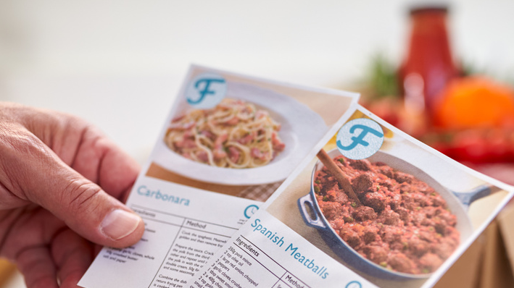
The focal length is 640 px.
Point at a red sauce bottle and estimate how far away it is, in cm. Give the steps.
Pixel: (427, 58)
Edges: (420, 108), (433, 6)
Size in pixels = √((433 − 420)² + (108 − 6)²) = 103 px
Real size ≈ 11.5 cm
Distance from the camera = focal length × real size ÷ size in pixels = 640 × 11.5 ÷ 103 = 71.5 cm
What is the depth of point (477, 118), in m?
0.622
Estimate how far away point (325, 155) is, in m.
0.327
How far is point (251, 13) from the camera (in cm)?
81.4
